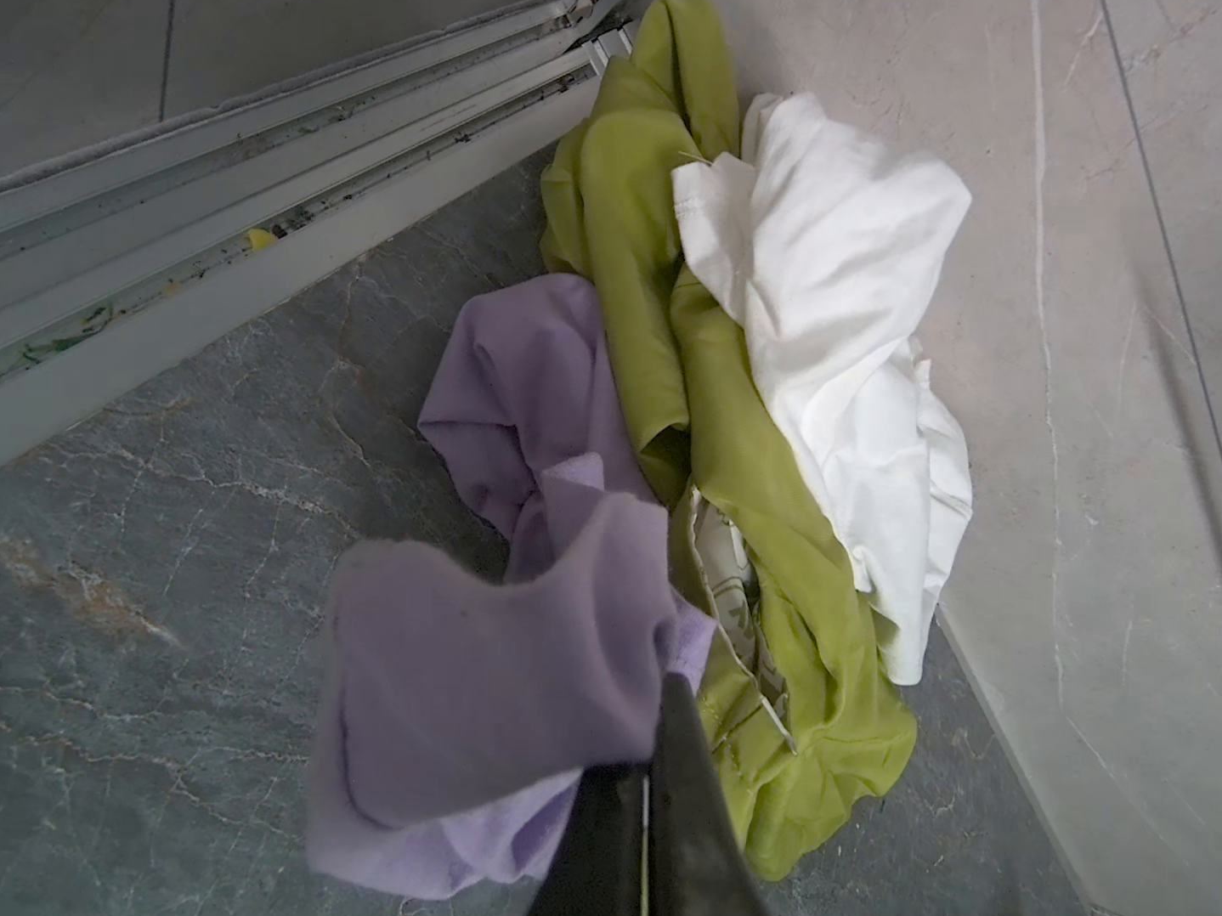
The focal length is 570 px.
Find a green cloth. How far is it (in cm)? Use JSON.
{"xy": [710, 443], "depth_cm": 21.5}
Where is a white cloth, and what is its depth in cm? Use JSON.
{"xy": [817, 231], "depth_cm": 20.9}
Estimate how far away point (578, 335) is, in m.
0.25
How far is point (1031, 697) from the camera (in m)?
0.60
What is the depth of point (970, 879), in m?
0.52
